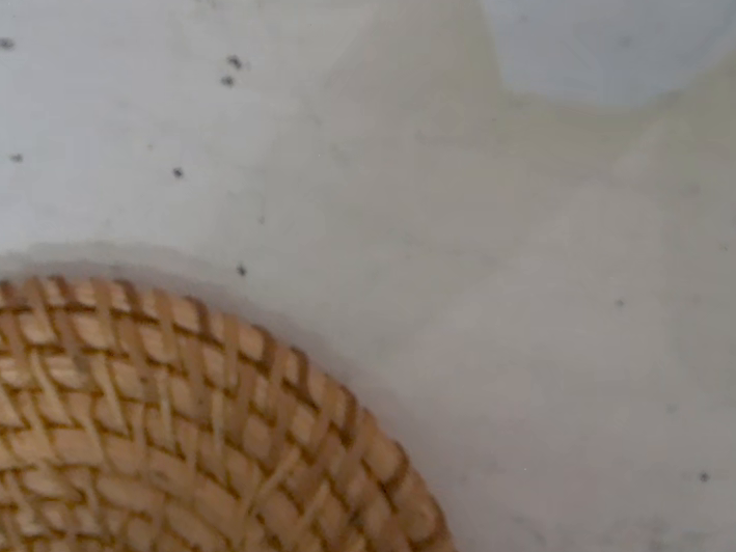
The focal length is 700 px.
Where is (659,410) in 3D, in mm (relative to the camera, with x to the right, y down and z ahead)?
(39, 18, 99)

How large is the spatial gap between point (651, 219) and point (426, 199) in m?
0.029

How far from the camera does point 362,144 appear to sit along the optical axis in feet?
0.316

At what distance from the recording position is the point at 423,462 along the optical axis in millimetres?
97

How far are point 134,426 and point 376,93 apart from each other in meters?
0.053

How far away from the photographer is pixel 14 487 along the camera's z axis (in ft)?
0.293

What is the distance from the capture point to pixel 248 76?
0.095m

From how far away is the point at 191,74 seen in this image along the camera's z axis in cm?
9.5

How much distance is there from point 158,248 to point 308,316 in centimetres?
2.3

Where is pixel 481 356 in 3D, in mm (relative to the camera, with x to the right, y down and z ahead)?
(15, 11, 97)

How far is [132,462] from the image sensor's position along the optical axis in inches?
3.55

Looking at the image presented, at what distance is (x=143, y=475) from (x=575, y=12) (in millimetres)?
80

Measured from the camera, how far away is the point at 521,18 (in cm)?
9.8

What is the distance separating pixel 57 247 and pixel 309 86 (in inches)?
1.58

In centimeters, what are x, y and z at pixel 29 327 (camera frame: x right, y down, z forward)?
(-4.6, 0.7, 9.0)

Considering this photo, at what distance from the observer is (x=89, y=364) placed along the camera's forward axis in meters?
0.090

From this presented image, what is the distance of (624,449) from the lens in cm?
9.9
